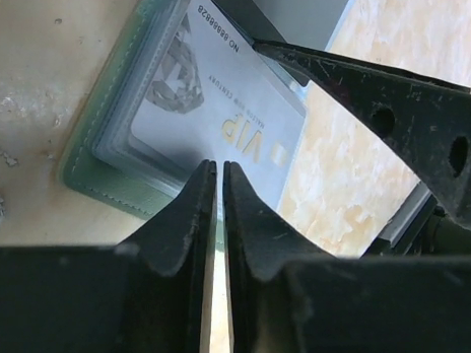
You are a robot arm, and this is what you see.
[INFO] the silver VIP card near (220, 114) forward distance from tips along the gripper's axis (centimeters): 2
